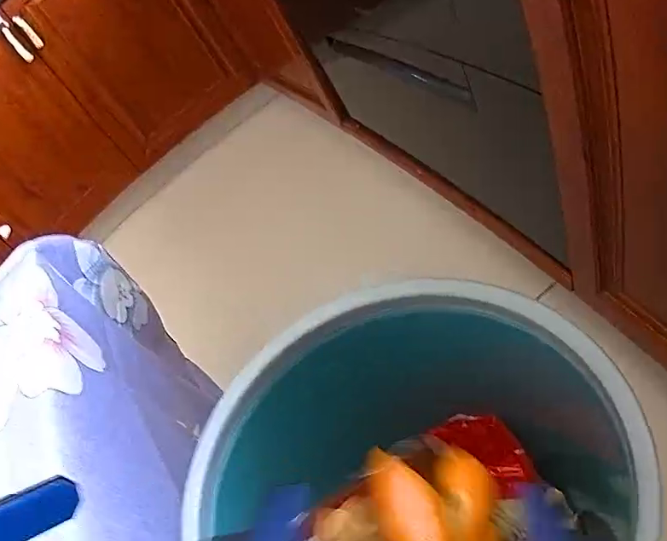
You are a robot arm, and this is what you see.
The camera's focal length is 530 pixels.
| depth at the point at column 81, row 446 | 10.9 inches |
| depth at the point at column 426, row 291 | 10.4 inches |
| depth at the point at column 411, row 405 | 13.6 inches |
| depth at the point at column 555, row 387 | 9.8 inches |
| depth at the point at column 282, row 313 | 37.0 inches |
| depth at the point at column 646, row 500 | 6.3 inches |
